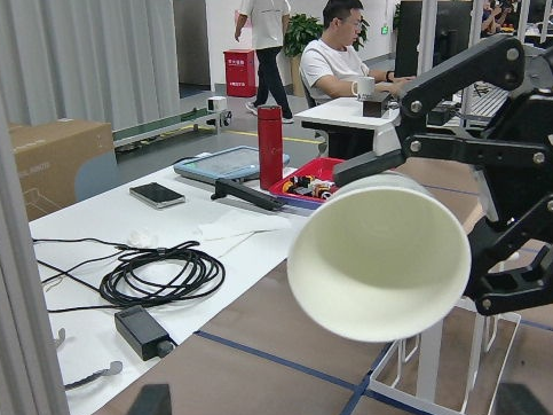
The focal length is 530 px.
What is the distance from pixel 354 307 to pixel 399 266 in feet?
0.10

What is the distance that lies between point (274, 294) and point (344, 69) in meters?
2.17

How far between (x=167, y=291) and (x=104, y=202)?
0.52 meters

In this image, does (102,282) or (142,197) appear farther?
(142,197)

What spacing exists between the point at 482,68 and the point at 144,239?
99.1 cm

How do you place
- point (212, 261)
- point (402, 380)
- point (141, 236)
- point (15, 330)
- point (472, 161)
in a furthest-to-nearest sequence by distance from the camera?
point (141, 236) → point (212, 261) → point (402, 380) → point (15, 330) → point (472, 161)

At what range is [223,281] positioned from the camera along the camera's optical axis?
99.7cm

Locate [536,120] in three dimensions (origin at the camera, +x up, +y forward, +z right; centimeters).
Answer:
(4.4, 26.2, 13.1)

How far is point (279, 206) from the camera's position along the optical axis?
1300mm

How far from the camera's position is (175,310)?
909 mm

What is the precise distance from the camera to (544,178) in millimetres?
268

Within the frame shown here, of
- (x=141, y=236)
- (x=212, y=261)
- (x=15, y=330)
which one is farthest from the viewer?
(x=141, y=236)

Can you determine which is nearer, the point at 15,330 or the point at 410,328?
the point at 410,328

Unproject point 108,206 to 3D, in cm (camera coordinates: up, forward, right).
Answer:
(0.2, 134.3, -41.9)

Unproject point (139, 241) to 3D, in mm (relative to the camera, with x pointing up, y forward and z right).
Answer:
(-72, 1149, -293)

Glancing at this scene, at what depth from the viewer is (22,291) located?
44.9 centimetres

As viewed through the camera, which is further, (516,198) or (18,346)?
(18,346)

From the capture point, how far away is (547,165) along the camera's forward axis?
265 mm

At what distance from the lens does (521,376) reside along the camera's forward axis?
0.62 metres

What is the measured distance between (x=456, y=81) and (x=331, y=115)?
6.794 feet

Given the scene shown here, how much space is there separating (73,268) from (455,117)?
3.015 ft

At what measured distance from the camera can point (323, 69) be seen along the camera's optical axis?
9.024 feet

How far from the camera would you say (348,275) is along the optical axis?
26.1 centimetres
